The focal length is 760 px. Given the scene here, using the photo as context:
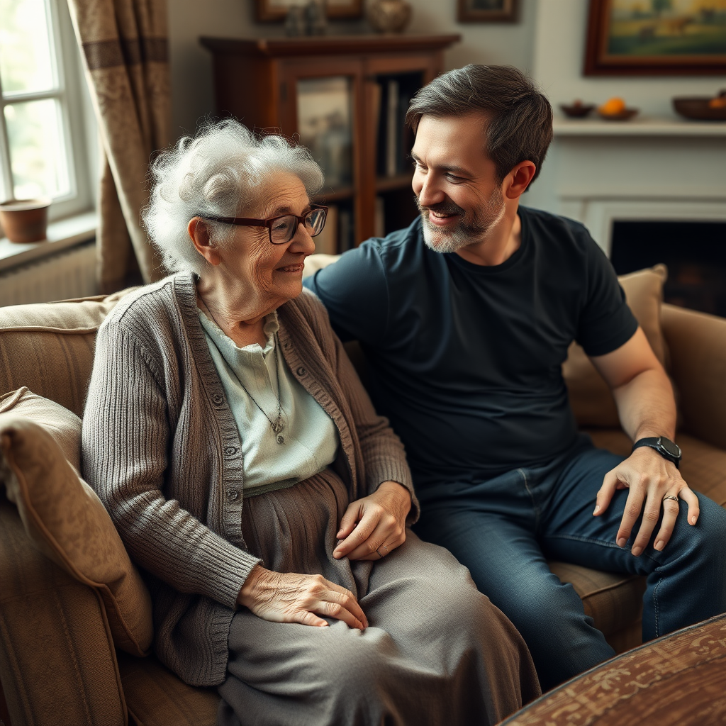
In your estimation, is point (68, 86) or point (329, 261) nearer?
point (329, 261)

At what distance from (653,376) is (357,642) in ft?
3.25

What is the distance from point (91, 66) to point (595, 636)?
2.00 meters

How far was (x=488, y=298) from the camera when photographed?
5.30 feet

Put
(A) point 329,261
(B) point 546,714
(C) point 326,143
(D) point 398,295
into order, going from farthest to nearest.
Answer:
(C) point 326,143
(A) point 329,261
(D) point 398,295
(B) point 546,714

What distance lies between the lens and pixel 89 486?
1.16 metres

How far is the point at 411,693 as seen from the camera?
1111 mm

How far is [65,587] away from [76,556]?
0.07m

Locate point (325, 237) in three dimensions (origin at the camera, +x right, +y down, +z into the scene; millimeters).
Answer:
(-153, -506, 3053)

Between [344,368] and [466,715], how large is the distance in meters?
0.68

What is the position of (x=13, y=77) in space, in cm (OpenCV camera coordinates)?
(-110, -90, 239)

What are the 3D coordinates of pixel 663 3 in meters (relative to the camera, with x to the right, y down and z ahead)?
(1.27, -1.52, 3.19)

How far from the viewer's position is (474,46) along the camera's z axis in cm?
351

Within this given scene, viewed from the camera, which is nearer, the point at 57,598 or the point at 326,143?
the point at 57,598

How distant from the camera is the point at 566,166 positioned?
3.39 meters

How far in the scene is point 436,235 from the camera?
1559mm

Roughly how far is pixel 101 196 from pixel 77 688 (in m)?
1.68

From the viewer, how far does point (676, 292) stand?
3719 mm

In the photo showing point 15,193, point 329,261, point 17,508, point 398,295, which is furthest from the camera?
point 15,193

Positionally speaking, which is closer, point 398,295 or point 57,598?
point 57,598

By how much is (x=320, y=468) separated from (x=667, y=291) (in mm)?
2870

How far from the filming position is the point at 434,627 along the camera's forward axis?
1187 mm

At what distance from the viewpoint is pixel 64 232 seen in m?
2.45
